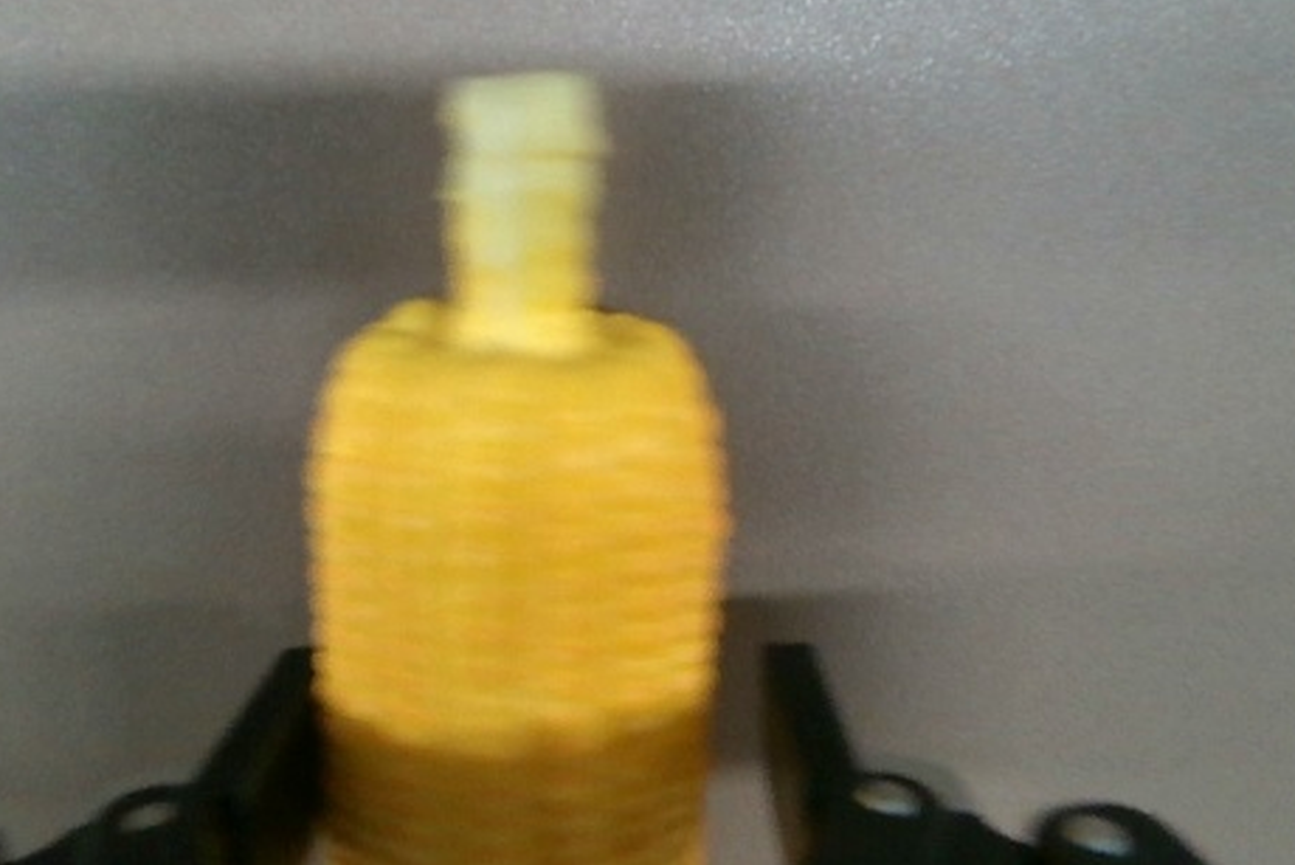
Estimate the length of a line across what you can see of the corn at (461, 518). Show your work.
Actual size ≈ 5.0 cm
Edges: (308, 518), (724, 518)
Size in pixels = 724 − 308 = 416 px
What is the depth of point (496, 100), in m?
0.127
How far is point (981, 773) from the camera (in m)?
0.166
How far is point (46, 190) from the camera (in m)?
0.146
